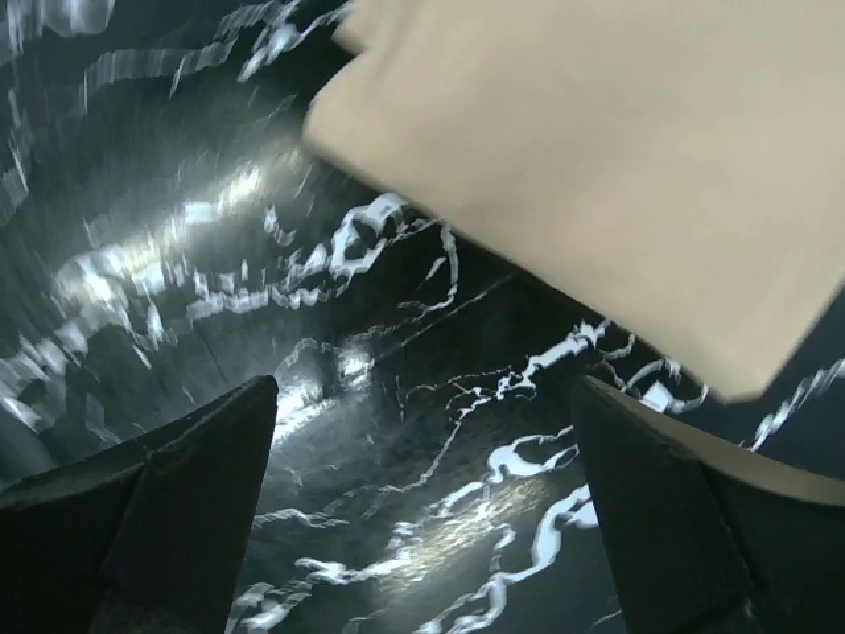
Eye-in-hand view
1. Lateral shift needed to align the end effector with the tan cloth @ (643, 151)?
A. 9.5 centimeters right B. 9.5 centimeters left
A
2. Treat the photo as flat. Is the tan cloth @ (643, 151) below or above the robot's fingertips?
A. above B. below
A
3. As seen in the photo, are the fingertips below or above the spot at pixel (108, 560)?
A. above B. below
A
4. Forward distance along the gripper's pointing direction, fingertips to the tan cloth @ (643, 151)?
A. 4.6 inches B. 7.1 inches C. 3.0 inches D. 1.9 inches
A
